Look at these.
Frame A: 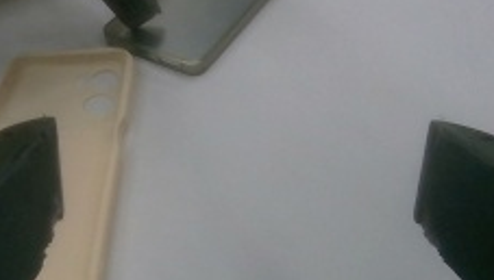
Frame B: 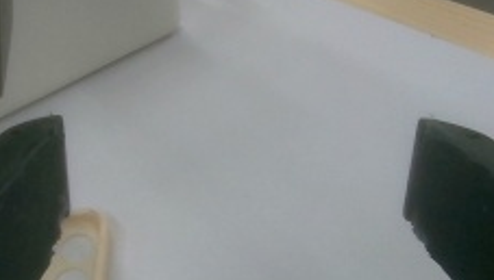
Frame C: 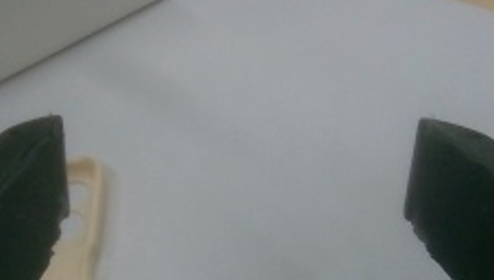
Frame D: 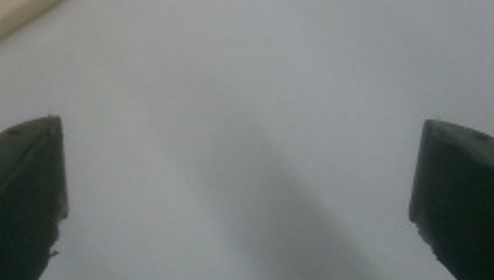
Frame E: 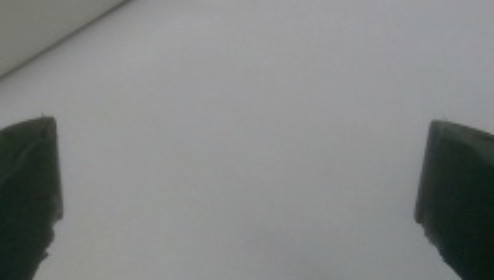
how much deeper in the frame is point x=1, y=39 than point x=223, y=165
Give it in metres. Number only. 0.070
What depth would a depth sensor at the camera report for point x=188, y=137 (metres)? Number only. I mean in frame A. 0.256
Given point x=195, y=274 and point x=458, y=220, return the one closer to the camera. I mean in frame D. point x=458, y=220
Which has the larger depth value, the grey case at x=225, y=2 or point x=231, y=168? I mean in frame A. grey case at x=225, y=2
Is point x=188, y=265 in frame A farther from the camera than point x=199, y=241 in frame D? Yep.
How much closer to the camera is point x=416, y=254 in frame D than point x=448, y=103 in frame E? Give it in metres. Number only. 0.132
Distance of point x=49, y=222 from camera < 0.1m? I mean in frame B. Yep.
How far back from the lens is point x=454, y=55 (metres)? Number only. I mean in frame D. 0.170
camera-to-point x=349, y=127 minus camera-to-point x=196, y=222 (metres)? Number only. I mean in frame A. 0.039
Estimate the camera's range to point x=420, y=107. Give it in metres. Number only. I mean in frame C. 0.299
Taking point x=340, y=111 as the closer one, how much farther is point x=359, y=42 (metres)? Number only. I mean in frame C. 0.047
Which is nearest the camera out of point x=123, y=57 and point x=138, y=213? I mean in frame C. point x=138, y=213
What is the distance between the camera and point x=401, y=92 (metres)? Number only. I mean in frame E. 0.298
